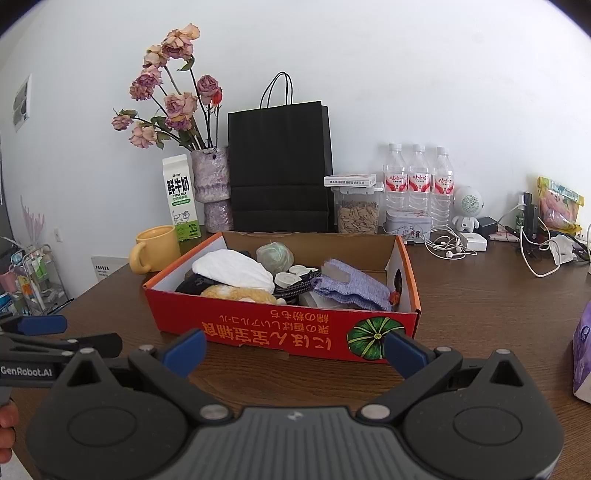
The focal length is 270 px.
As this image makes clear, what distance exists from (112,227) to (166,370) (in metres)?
1.253

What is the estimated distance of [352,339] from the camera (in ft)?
0.886

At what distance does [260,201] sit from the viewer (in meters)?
0.684

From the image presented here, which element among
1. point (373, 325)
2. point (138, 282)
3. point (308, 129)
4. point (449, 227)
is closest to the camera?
point (373, 325)

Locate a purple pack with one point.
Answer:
(582,355)

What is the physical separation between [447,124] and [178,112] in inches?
26.65

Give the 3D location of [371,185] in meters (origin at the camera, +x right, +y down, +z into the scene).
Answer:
(0.159, -0.172, 0.552)

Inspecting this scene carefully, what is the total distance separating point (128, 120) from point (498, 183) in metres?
1.072

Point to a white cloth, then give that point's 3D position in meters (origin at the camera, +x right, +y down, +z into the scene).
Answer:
[233, 273], at (-0.083, 0.009, 0.356)

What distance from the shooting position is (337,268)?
13.28 inches

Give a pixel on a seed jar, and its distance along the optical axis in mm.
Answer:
[357, 214], 625 mm

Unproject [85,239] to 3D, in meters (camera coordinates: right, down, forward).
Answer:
(-1.100, -0.140, 1.123)

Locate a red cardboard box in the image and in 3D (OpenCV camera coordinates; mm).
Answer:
(281,332), at (-16, 71, 288)

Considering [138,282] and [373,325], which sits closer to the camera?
[373,325]

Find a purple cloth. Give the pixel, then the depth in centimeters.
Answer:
(351, 284), 31.8 centimeters

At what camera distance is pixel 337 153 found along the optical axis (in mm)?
690

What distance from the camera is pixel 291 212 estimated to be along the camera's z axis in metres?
0.671

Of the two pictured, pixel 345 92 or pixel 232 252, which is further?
pixel 345 92

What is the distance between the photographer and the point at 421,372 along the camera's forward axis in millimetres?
71

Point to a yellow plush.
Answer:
[240,295]

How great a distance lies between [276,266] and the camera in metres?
0.454

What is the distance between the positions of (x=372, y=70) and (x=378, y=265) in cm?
52.3

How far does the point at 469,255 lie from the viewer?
1.691 feet
